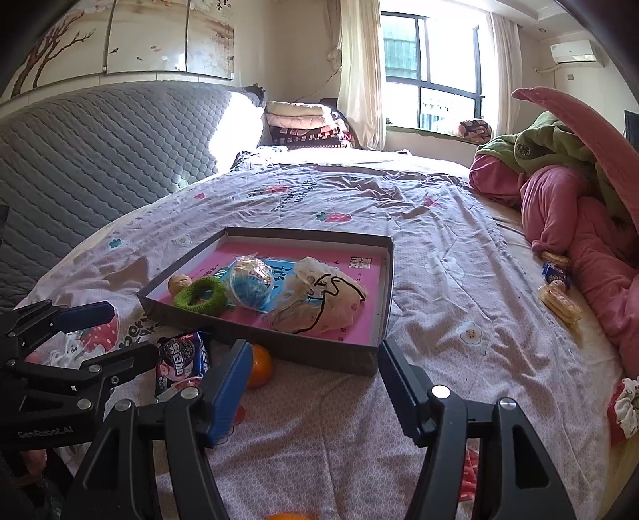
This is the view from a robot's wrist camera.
(1) Find the tray and give the pixel.
Solution: (312, 354)
(2) Tell me the distance between the camera and the spot at pixel (486, 249).
Solution: Around 0.37 m
